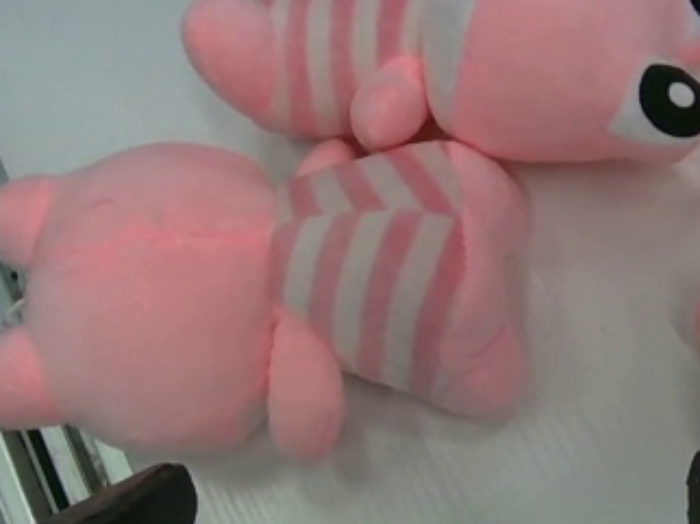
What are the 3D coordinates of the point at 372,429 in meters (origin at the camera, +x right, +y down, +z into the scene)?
(0.009, 0.065, 0.331)

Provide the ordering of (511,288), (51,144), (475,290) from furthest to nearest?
(51,144) → (511,288) → (475,290)

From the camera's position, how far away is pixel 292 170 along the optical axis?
382mm

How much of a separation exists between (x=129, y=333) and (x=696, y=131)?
0.200m

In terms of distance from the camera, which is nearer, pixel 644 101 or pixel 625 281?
pixel 644 101

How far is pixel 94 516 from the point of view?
0.379 feet

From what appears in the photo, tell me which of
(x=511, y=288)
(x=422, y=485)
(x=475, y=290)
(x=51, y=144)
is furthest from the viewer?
(x=51, y=144)

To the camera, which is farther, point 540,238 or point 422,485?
point 540,238

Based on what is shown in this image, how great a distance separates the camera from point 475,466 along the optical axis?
0.317 m

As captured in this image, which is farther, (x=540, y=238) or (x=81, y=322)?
(x=540, y=238)

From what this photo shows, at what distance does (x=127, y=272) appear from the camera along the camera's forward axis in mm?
290

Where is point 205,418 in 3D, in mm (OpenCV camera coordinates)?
(-48, 52, 291)

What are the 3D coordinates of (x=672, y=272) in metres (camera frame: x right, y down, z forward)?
(0.127, 0.004, 0.327)

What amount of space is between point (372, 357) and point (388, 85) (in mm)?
96

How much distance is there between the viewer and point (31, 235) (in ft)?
1.043

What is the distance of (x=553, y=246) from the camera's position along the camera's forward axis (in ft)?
1.124

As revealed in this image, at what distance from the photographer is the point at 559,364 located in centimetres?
32.4

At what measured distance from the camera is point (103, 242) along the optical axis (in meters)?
0.296

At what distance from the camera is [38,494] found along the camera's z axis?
1.177 ft

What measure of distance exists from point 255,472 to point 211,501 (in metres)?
0.020

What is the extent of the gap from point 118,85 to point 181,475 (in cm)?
30.6

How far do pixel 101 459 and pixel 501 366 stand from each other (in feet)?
0.568

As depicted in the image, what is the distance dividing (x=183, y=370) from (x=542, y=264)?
0.478 feet
